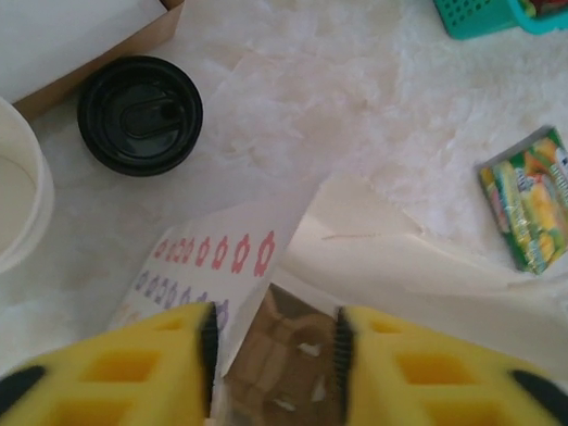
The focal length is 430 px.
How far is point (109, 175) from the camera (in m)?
0.34
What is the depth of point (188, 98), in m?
0.33
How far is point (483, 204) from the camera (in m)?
0.48
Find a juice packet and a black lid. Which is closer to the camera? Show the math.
Juice packet: pixel (543, 214), depth ~ 47.2 cm
Black lid: pixel (140, 105), depth ~ 33.3 cm
Depths: 33.3 < 47.2
Closer: black lid
